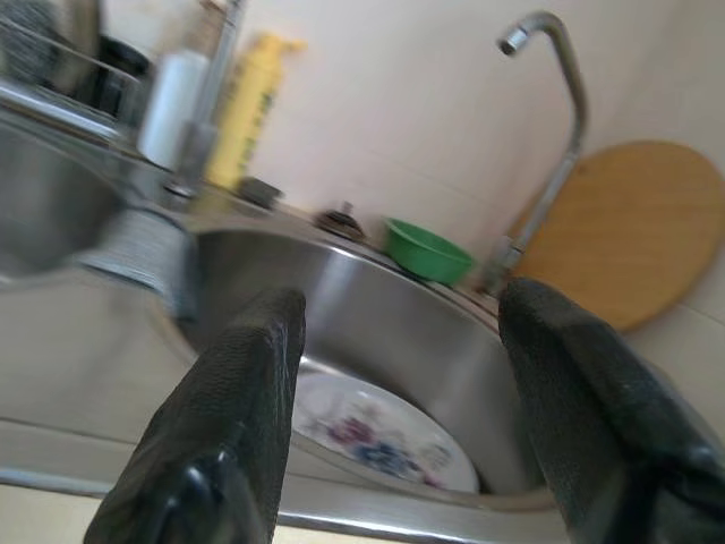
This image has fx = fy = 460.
From the camera's viewpoint, the closer of the point at (70, 411) and the point at (32, 128) is the point at (70, 411).
Between the point at (426, 436) and the point at (463, 238), the one closer to the camera is the point at (426, 436).
The depth offset of the point at (394, 367) relative to the point at (59, 307) is 35.0 cm.
